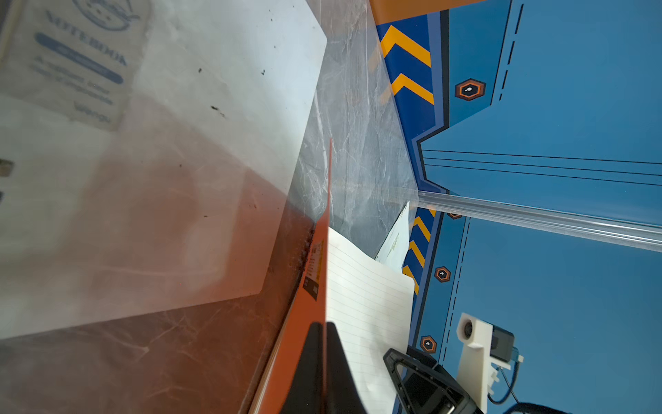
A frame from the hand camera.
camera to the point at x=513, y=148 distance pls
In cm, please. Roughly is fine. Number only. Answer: 47
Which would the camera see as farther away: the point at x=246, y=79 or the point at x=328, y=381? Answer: point at x=246, y=79
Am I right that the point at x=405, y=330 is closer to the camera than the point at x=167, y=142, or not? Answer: no
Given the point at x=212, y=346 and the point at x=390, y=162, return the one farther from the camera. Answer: point at x=390, y=162
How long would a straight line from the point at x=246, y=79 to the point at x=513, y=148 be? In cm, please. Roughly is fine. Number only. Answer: 54
